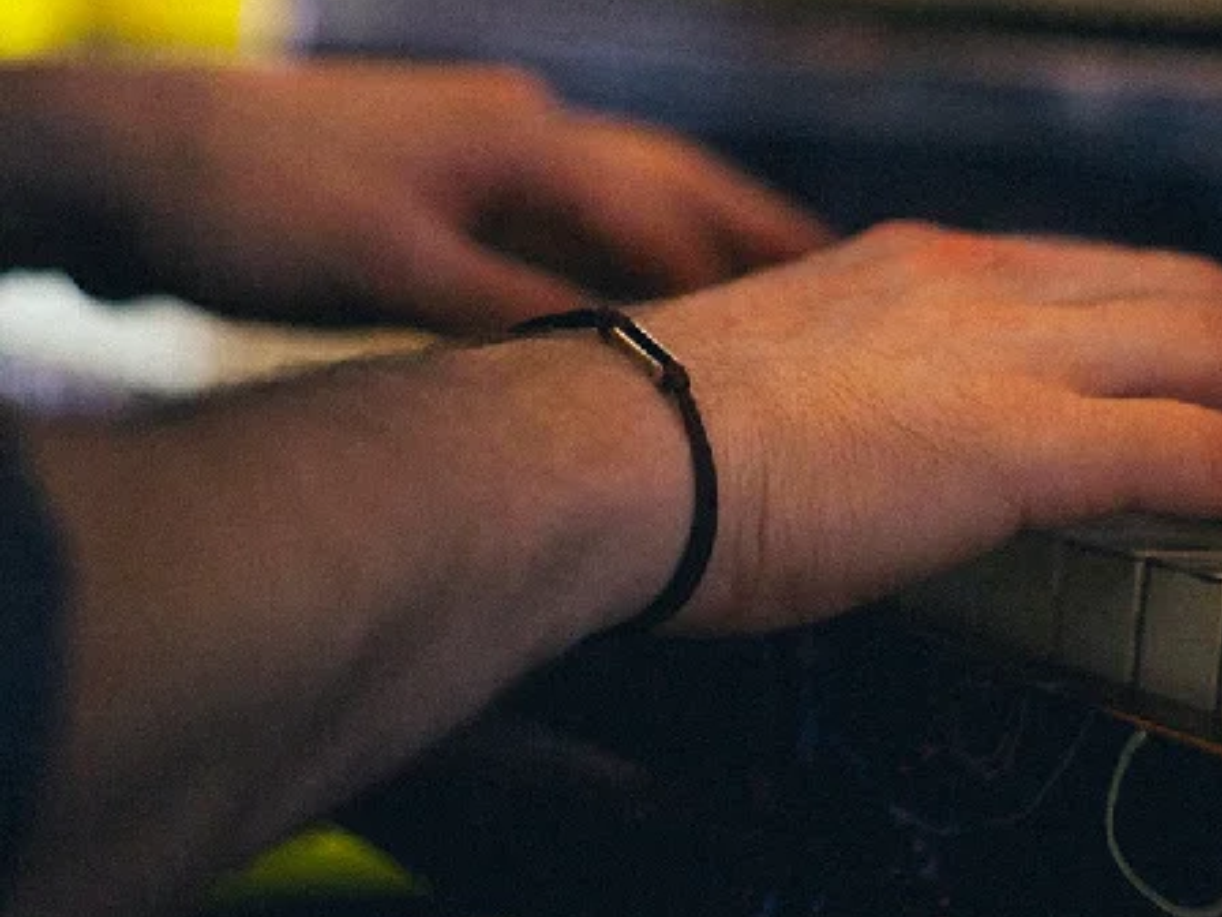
1. the depth at the bracelet at pixel <691, 424>? Tell me briefly.
I'd say 635 mm.
